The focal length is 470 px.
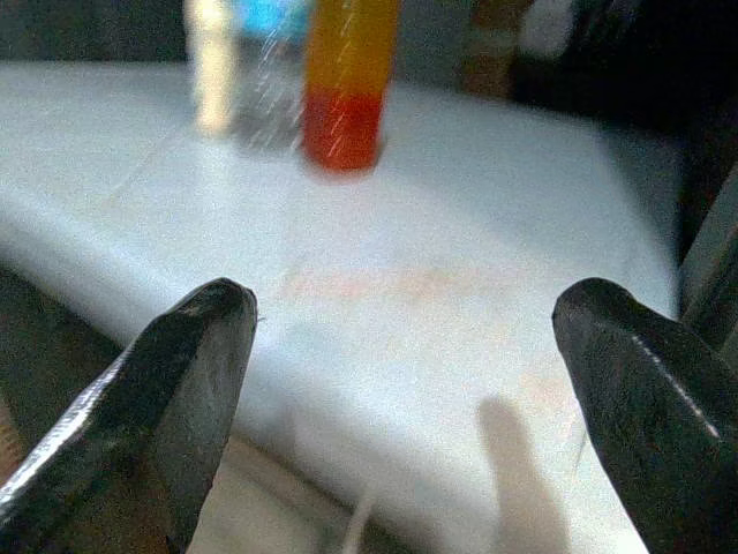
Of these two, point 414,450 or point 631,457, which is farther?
point 414,450

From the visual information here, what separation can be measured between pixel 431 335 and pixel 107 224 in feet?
0.60

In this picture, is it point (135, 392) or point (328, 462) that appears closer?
point (135, 392)

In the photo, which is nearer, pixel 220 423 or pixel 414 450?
pixel 220 423

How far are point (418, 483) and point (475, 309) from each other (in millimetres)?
93

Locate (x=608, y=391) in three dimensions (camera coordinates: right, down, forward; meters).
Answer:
(0.042, 0.021, 0.081)

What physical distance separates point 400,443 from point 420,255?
12.5cm

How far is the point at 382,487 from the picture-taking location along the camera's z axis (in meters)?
0.15

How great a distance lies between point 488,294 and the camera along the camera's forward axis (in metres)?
0.23

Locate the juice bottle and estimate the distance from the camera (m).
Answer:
(346, 87), 0.333 m

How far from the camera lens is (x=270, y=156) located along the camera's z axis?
36.8cm

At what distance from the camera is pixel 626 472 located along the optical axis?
0.248 feet

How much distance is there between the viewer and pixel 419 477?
0.478ft

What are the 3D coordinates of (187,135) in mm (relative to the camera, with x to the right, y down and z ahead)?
(-154, -115, 394)

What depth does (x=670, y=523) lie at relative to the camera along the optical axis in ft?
0.22

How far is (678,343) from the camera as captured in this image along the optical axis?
7.1 cm

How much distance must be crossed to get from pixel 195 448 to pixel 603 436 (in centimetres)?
7.0

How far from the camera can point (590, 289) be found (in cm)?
9.2
